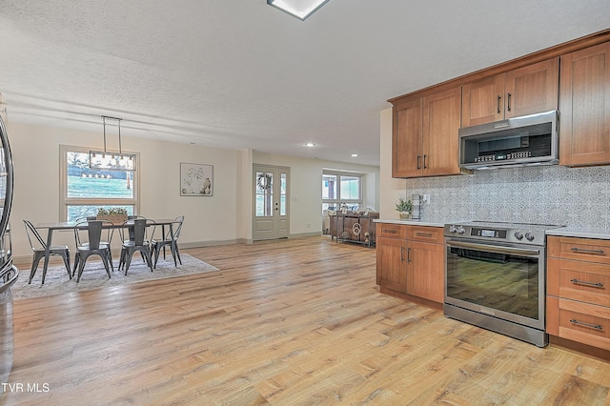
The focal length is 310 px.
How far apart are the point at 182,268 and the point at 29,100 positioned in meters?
3.13

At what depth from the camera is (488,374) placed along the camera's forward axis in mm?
2029

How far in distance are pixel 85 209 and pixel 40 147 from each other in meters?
1.35

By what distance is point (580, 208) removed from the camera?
8.84 feet

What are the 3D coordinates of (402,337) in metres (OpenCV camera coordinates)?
(0.82, 1.13, 2.57)

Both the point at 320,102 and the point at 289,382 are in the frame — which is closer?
the point at 289,382

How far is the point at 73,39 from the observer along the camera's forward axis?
8.27ft

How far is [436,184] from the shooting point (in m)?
3.77

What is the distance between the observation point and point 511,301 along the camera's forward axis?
2.59 meters

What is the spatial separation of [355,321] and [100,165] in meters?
4.69

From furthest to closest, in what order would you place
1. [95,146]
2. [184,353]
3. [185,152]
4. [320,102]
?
[185,152]
[95,146]
[320,102]
[184,353]

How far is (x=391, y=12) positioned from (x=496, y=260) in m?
2.17

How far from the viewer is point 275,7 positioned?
2.08 metres

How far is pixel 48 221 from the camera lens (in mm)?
5812

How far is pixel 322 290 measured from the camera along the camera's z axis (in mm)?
3939

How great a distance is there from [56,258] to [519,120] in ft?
24.9

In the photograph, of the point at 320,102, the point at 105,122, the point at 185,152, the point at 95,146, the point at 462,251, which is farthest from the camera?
the point at 185,152

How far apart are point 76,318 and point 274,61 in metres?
3.12

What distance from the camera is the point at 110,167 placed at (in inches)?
201

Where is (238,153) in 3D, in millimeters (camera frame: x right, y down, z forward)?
(-1786, -1323, 8258)

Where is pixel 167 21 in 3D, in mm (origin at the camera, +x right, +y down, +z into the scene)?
(-1013, -1336, 2254)

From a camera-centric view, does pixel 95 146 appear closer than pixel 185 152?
Yes

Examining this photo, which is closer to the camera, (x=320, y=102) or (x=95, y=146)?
(x=320, y=102)
